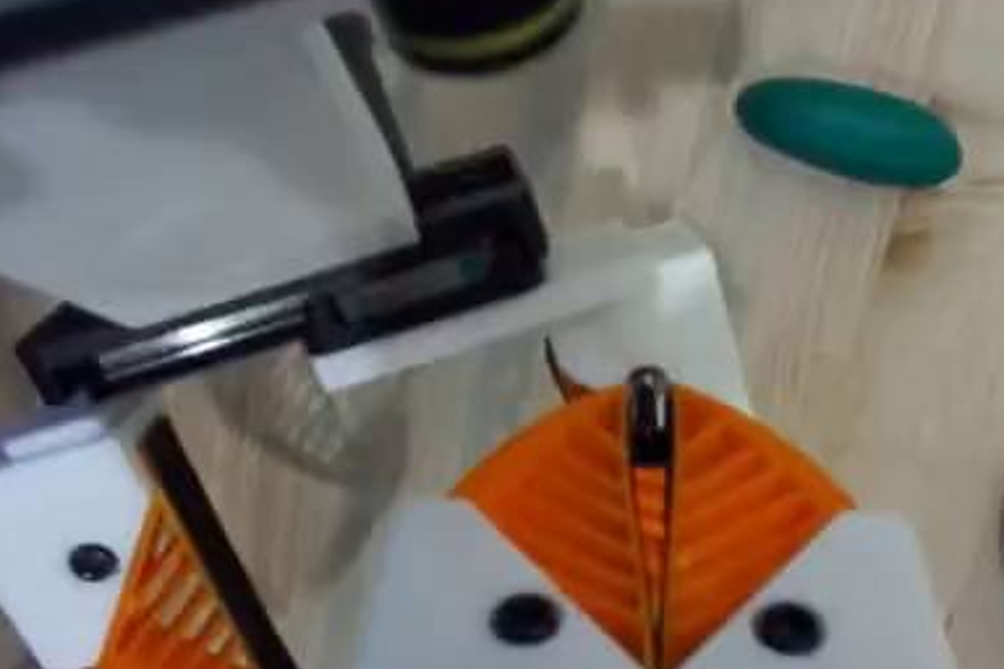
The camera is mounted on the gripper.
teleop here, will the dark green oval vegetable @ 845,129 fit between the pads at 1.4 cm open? no
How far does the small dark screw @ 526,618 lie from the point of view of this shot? 12.6 cm
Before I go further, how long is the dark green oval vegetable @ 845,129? 8.9 cm
